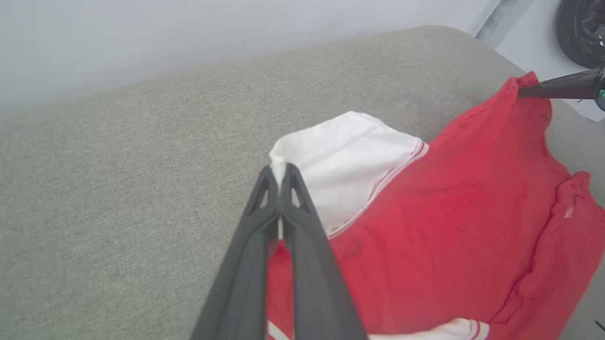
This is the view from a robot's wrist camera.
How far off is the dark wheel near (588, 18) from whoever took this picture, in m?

0.857 metres

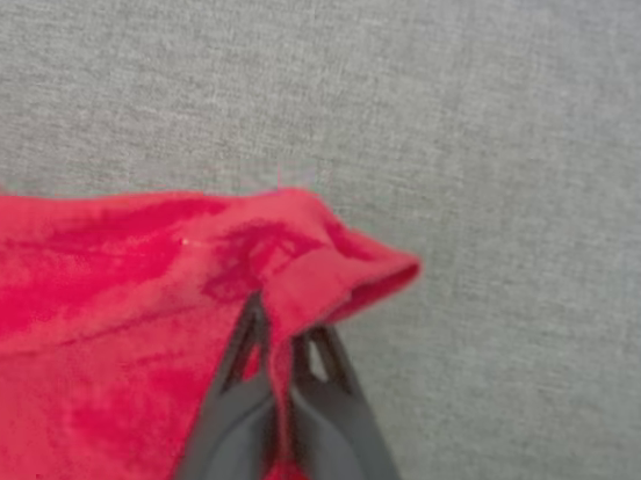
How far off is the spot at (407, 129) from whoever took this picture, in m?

0.175 metres

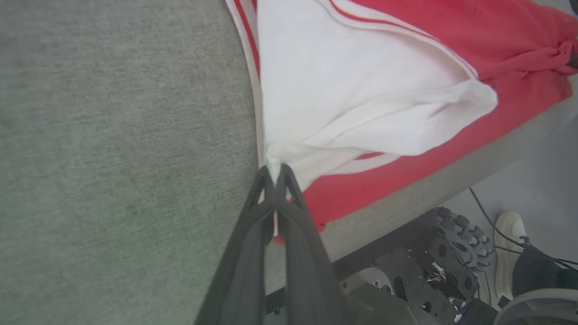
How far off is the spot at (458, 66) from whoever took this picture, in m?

0.178 metres

